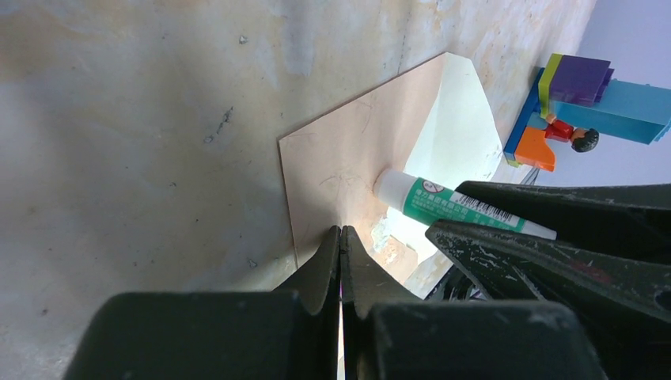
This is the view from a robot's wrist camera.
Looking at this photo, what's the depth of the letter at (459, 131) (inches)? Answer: Roughly 8.8 in.
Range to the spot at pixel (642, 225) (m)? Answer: Its depth is about 0.117 m.
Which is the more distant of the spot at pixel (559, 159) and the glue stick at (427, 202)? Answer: It's the spot at pixel (559, 159).
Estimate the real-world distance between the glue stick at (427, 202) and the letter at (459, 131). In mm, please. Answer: Approximately 96 mm.
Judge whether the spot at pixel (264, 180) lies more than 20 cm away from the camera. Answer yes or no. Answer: no
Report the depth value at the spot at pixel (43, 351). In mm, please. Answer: Approximately 75 mm.
